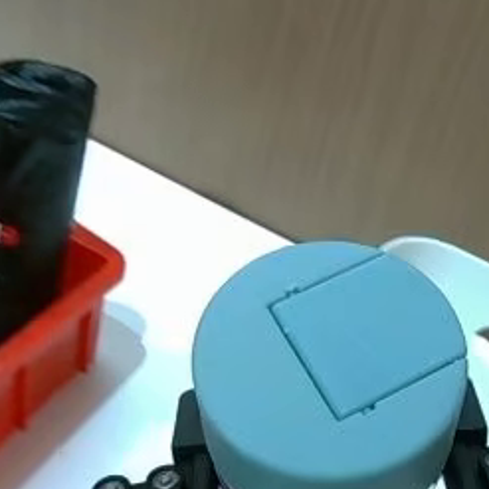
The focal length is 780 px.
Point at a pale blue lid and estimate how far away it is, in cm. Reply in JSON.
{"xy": [327, 345], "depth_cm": 13.2}
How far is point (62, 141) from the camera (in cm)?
34.6
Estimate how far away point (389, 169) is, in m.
0.502
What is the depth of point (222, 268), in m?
0.522
